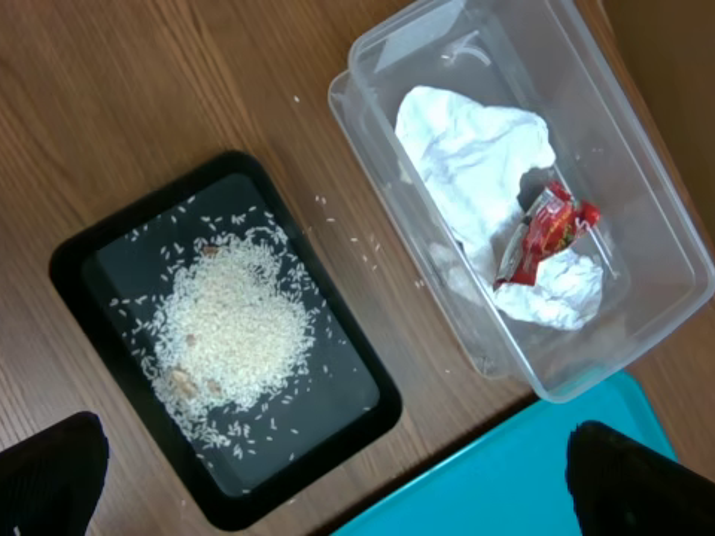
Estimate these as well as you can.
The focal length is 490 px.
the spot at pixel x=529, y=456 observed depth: 48 centimeters.
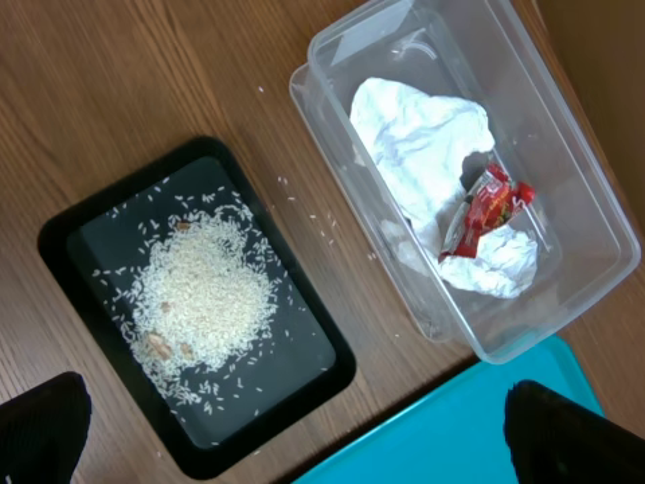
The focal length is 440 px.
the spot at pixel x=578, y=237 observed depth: 45 centimeters.
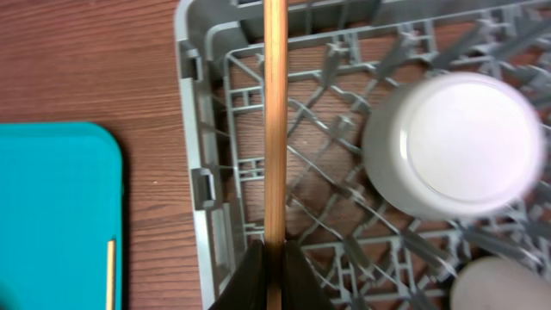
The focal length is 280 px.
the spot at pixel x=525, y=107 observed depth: 18 centimeters.
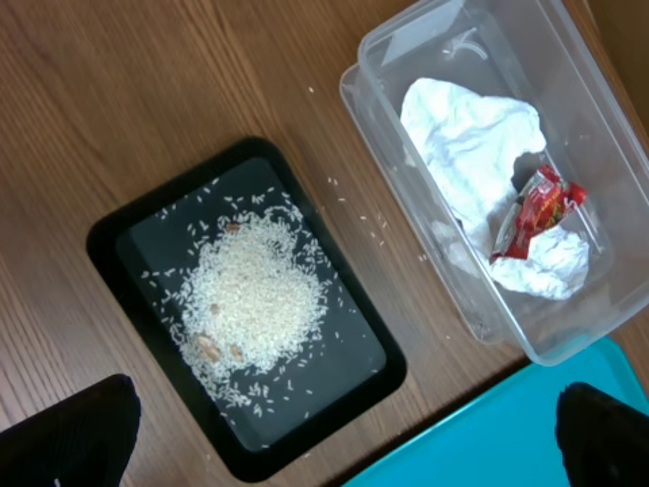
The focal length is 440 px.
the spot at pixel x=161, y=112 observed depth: 43 centimeters.
